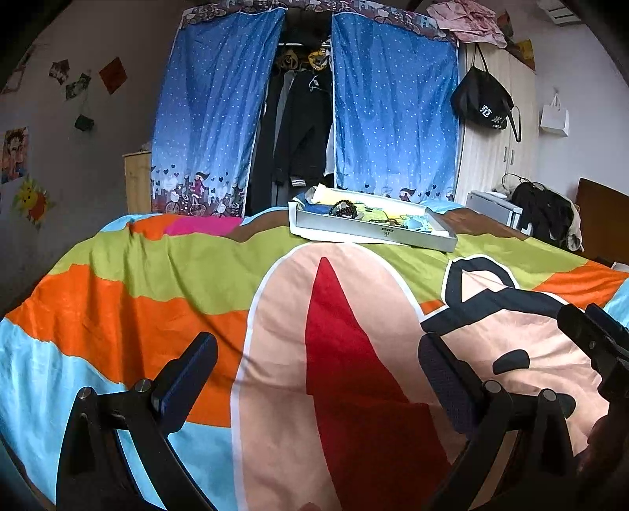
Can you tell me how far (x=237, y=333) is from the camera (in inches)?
12.20

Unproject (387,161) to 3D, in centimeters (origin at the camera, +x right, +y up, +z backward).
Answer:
(35.1, 50.3, -106.8)

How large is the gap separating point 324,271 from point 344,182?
31.85 inches

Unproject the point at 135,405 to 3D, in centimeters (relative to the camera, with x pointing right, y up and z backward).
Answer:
(-5.8, -4.5, -5.1)

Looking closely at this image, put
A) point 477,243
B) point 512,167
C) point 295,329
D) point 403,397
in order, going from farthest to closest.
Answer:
point 512,167 → point 477,243 → point 295,329 → point 403,397

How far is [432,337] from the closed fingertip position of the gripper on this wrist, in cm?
6.3

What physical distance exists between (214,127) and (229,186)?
0.32m

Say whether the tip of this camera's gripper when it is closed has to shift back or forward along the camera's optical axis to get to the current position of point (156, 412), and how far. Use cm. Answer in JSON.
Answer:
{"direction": "back", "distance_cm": 7.6}

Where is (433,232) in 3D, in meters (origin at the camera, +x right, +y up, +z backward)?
(0.241, 0.065, -0.450)

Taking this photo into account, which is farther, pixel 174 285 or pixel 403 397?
pixel 174 285

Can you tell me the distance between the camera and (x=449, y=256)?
48.3cm

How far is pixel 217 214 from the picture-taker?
43.95 inches

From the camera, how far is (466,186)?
1.12 meters

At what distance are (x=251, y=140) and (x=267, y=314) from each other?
96.5 cm

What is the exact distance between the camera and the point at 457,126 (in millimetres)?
961

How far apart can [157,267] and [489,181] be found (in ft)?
5.16

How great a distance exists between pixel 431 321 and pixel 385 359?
0.11m

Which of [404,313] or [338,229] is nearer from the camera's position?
[404,313]

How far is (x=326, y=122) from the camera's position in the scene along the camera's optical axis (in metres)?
1.04

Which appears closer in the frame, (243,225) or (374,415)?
(374,415)

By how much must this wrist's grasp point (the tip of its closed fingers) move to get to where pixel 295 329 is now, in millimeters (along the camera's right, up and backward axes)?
(-28, -56, -197)

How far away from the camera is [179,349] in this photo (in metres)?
0.25

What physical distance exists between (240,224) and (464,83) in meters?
1.30

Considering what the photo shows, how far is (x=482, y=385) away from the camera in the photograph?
62 mm

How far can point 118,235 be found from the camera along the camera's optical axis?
0.44 metres

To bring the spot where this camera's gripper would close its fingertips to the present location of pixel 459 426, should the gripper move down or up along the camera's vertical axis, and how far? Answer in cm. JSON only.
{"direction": "down", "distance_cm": 2.2}

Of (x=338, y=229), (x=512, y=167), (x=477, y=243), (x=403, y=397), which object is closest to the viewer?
(x=403, y=397)
